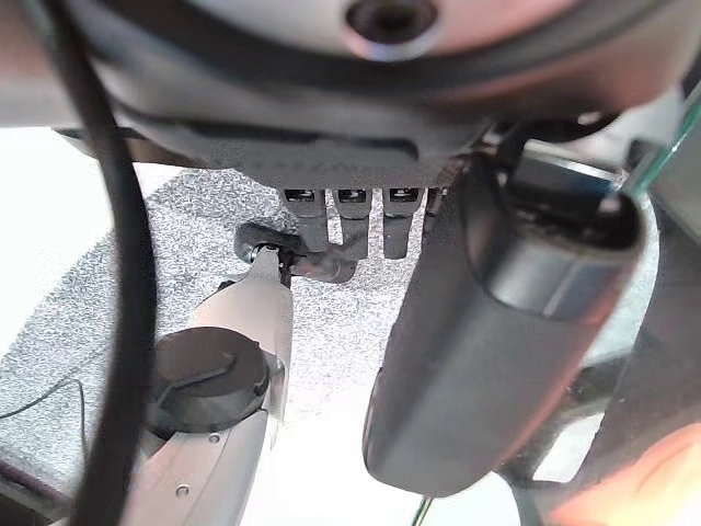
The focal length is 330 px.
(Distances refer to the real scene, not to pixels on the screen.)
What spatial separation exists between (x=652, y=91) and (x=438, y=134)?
3.1cm

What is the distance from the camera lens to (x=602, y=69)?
0.149 ft

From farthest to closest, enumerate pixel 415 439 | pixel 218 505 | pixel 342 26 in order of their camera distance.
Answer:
pixel 218 505 > pixel 415 439 > pixel 342 26

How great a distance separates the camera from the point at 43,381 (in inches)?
27.26

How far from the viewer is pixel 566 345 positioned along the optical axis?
4.3cm

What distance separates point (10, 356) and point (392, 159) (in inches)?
37.70

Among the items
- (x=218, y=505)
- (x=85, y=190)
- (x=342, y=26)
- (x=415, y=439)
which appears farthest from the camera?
(x=85, y=190)

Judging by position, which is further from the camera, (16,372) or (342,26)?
(16,372)

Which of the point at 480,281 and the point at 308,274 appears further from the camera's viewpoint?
the point at 308,274

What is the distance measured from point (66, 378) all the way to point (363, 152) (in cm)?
92.2

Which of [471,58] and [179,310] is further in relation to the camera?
[179,310]

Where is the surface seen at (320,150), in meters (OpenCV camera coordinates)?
(-0.009, -0.024, 0.063)

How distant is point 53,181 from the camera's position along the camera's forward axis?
1.711ft

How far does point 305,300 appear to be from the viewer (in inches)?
25.26

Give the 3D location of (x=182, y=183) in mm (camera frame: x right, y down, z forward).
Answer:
(-300, -149, 538)

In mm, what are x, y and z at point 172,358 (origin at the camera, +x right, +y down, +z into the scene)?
(-139, 60, 237)

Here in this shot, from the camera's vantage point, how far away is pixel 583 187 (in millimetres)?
46

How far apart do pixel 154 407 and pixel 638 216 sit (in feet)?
0.870

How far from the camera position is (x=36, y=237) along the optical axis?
0.554 metres

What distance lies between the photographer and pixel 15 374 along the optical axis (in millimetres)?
677

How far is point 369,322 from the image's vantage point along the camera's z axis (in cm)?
65.7

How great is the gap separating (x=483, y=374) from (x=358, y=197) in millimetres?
85

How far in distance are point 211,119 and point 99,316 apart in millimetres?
762
